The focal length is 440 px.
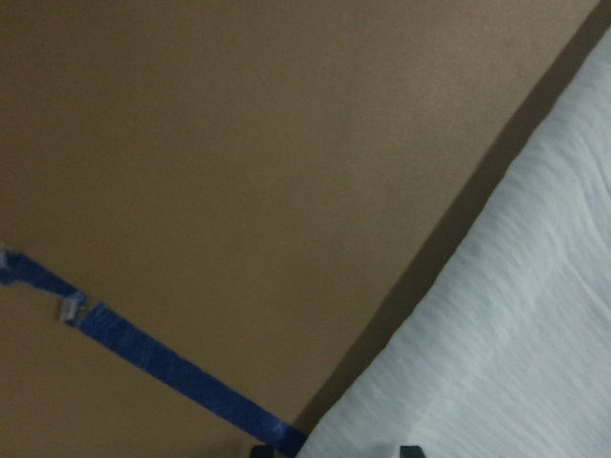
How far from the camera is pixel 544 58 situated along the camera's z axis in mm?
170

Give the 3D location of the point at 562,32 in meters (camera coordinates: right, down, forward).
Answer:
(0.099, -0.077, 0.171)

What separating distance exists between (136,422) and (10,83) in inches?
4.16

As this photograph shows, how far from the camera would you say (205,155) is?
135 millimetres

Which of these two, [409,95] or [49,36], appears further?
[409,95]

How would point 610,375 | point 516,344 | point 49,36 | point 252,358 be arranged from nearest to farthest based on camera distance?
point 49,36, point 252,358, point 516,344, point 610,375

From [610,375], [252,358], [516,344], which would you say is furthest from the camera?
[610,375]

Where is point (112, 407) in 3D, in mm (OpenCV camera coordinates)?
(-61, 55, 138)

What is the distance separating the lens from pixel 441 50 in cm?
15.5

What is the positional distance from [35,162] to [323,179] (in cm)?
8.4

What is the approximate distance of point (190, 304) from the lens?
142 mm

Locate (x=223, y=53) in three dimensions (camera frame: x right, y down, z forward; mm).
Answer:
(-24, -52, 131)

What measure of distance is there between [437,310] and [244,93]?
0.335ft

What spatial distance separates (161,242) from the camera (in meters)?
0.135

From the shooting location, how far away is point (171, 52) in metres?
0.126

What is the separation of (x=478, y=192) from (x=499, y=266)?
1.16 inches

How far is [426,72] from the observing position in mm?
154

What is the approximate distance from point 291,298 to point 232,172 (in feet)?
0.156

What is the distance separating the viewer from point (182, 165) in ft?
0.436

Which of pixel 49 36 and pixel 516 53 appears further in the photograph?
pixel 516 53

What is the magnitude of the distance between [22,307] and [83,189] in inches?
1.48

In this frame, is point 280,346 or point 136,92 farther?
point 280,346

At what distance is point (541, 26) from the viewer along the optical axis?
0.167 meters
